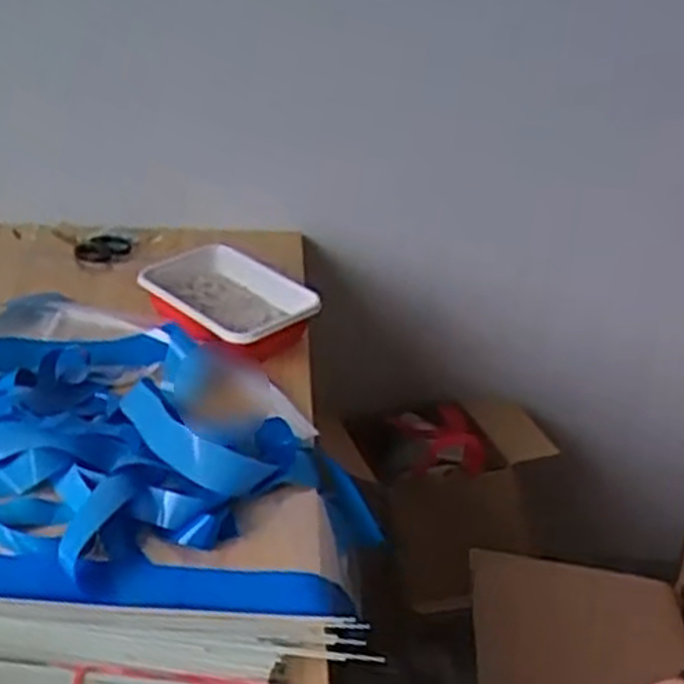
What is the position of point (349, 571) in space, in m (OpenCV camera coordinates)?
(0.006, 0.190, 0.777)

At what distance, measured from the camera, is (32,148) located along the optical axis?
1.160m

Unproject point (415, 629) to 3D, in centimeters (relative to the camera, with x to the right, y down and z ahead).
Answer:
(9.5, 37.3, 122.0)

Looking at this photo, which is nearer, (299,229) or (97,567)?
(97,567)

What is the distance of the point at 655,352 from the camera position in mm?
1119

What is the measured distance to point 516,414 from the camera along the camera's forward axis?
1.238 meters

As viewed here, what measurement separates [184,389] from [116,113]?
33.6 centimetres

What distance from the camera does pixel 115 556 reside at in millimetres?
665

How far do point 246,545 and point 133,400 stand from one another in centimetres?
15.4

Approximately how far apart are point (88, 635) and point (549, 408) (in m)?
0.776

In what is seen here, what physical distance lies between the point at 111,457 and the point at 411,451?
0.522 meters

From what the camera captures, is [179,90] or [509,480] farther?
[509,480]

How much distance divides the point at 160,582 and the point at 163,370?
25.4 centimetres

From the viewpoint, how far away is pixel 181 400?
831mm

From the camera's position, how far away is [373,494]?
43.19 inches

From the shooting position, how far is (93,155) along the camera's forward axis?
43.79 inches

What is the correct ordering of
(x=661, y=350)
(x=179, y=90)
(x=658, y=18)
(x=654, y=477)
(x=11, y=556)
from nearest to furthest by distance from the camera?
(x=658, y=18) → (x=11, y=556) → (x=179, y=90) → (x=661, y=350) → (x=654, y=477)

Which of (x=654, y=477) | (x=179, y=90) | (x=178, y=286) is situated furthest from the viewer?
(x=654, y=477)

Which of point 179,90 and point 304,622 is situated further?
point 179,90

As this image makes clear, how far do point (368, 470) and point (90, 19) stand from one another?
1.810 ft

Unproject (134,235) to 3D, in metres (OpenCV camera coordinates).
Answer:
(-0.243, -0.125, 1.104)

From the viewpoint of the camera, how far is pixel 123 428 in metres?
0.745

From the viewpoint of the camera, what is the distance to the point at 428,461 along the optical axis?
43.26 inches
